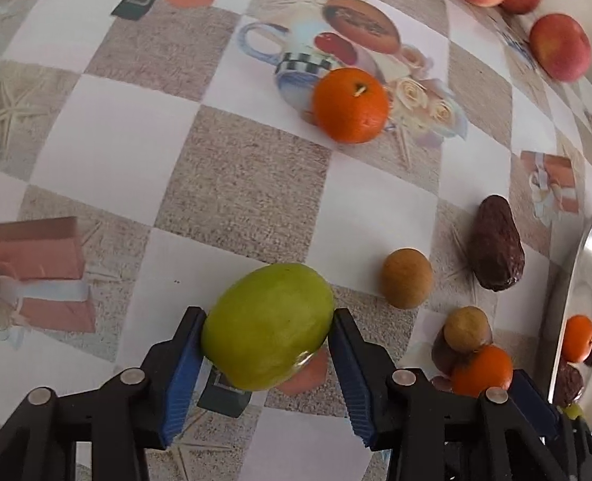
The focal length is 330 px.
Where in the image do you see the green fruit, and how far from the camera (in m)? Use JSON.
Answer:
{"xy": [268, 325], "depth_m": 0.099}

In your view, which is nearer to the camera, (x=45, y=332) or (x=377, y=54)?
(x=45, y=332)

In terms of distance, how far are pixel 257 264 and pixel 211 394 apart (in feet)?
0.197

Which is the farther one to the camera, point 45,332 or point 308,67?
point 308,67

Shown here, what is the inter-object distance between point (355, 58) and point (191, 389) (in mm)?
178

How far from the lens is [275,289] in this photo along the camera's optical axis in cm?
10.5

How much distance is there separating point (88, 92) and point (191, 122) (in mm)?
56

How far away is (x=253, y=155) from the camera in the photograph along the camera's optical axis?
140 mm

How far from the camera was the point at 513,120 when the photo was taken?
0.638ft

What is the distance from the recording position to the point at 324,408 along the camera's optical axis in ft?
0.450

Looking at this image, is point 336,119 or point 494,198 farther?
point 494,198

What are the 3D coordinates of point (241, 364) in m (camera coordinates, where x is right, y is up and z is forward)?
(-0.017, -0.039, 0.097)

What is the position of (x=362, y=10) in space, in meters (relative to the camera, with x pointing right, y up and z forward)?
(0.047, 0.145, 0.166)

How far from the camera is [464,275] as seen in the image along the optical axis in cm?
16.9

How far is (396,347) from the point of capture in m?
0.152

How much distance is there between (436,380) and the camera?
0.158m

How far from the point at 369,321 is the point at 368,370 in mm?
66

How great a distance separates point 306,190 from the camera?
0.146 metres
